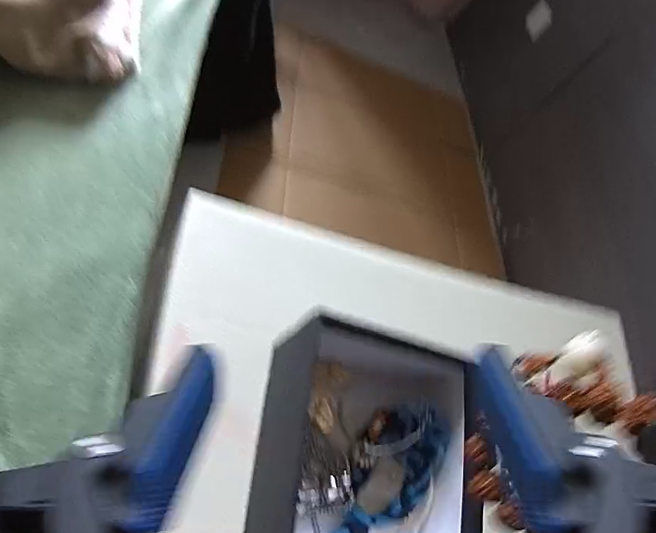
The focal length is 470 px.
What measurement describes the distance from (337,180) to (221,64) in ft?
1.30

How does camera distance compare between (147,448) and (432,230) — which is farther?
(432,230)

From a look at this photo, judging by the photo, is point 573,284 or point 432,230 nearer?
point 573,284

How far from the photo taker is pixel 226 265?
0.27 m

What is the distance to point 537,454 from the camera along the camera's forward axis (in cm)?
7.7

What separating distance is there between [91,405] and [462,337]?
24.4 cm

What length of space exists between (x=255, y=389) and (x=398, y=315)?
0.368 ft

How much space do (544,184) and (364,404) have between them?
921 mm

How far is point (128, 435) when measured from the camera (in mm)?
80

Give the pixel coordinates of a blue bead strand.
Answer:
(401,471)

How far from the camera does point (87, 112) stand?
0.879 feet

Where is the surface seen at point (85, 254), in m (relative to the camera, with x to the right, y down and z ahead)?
(-0.131, -0.005, 0.233)

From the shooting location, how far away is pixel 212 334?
0.804 feet

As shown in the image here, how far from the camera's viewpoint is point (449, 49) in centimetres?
149.5

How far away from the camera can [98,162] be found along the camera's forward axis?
0.852ft

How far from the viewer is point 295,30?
3.762 ft

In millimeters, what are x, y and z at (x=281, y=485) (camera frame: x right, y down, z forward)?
(-20, 92, 183)

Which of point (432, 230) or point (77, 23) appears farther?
point (432, 230)
